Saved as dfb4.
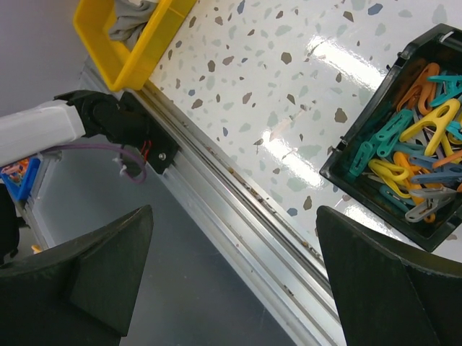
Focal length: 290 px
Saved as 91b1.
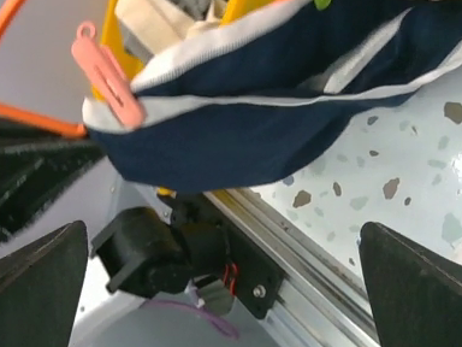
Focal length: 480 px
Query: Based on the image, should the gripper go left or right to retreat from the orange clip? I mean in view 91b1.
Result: right
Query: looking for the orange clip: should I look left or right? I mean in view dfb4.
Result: right
